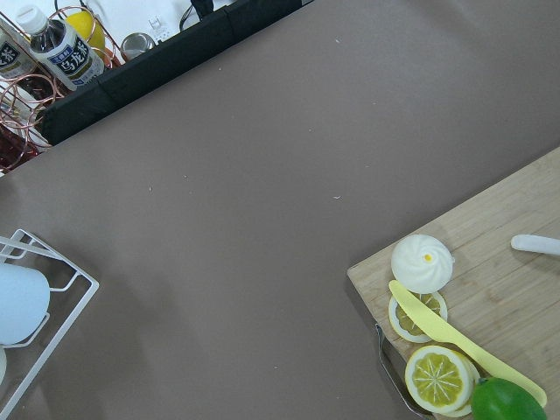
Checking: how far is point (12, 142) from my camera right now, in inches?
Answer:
24.1 in
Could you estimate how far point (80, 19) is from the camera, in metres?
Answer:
0.611 m
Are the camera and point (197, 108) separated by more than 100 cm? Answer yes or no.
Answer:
No
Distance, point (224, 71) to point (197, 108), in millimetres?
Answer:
64 mm
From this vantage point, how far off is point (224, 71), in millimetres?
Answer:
550 mm
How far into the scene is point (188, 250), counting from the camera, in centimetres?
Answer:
48.3 cm
